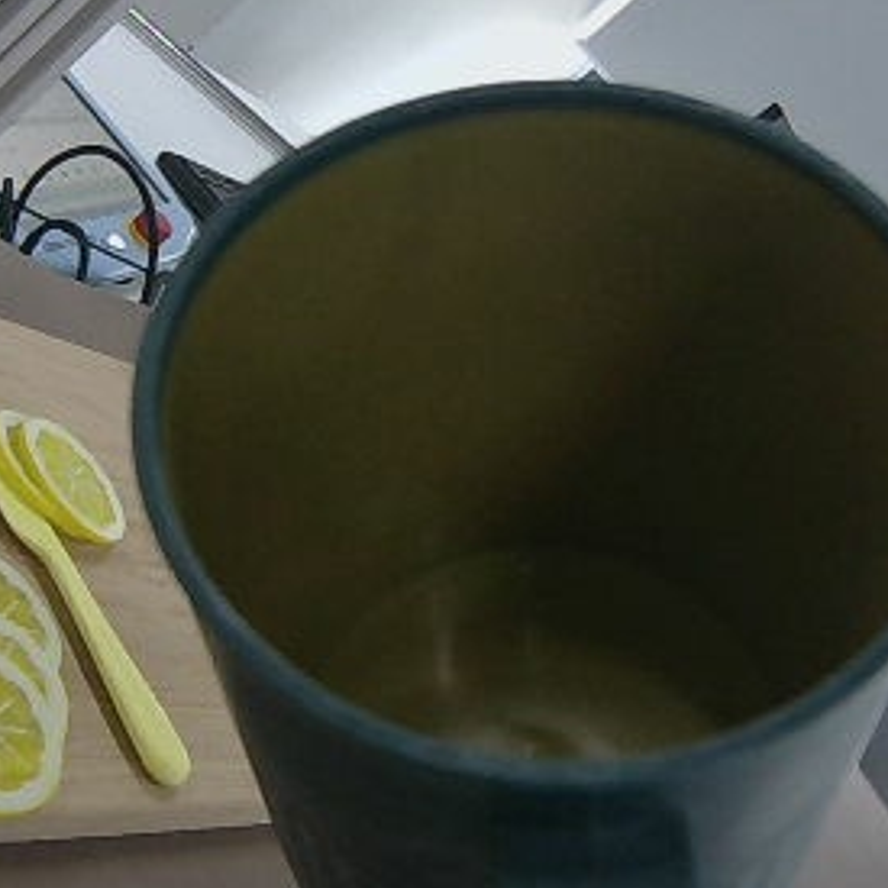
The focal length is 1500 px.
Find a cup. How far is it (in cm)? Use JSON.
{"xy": [560, 408], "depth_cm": 18.0}
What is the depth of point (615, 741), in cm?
18.7
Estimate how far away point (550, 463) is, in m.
0.19
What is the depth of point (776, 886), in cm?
13.9
